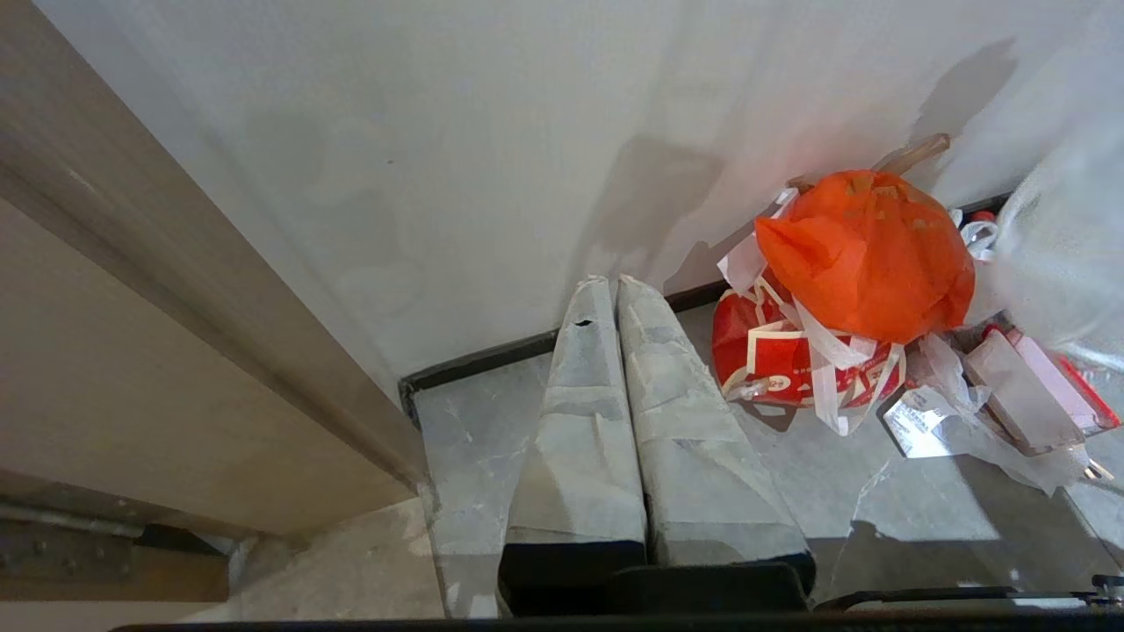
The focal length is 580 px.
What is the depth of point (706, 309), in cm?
89.7
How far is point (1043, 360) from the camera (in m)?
0.750
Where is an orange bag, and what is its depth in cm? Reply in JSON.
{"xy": [864, 251], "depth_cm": 56.1}
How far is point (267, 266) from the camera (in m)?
0.414
